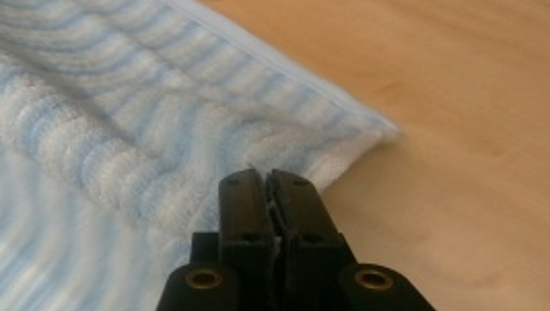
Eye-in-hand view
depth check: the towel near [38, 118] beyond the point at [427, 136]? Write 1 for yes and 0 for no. 0
